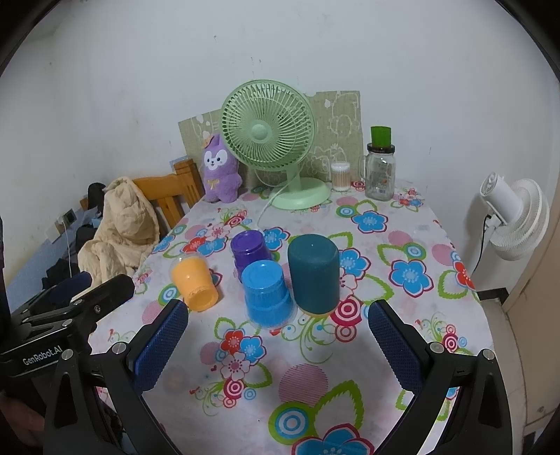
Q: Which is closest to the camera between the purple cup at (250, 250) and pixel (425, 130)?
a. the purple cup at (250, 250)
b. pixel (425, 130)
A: a. the purple cup at (250, 250)
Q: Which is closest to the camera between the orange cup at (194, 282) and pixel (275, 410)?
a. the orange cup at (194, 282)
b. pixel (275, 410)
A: b. pixel (275, 410)
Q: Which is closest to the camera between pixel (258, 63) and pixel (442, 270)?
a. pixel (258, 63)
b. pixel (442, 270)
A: b. pixel (442, 270)
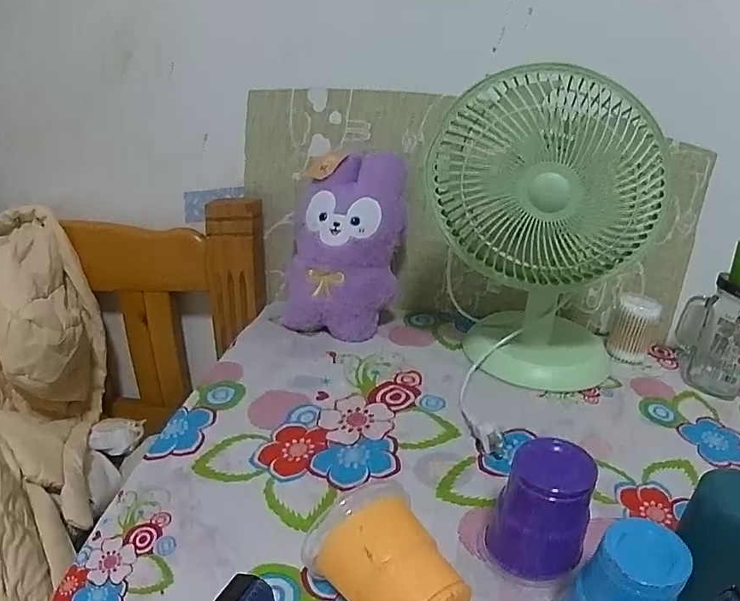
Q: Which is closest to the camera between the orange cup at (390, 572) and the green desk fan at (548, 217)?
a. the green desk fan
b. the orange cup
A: b. the orange cup
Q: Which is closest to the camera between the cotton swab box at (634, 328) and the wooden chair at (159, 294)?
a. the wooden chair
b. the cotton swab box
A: b. the cotton swab box
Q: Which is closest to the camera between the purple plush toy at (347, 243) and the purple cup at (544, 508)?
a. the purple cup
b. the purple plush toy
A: a. the purple cup
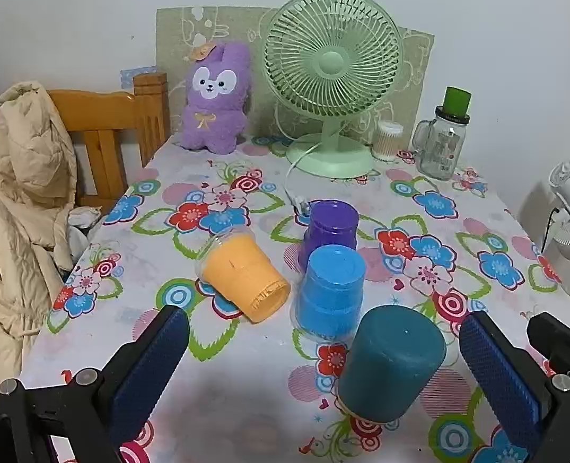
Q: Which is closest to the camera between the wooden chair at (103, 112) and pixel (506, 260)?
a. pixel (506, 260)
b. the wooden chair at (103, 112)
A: a. pixel (506, 260)
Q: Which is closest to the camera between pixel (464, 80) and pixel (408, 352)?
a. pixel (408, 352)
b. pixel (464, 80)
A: a. pixel (408, 352)
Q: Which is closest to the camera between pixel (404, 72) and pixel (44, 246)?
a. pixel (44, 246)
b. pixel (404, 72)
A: a. pixel (44, 246)
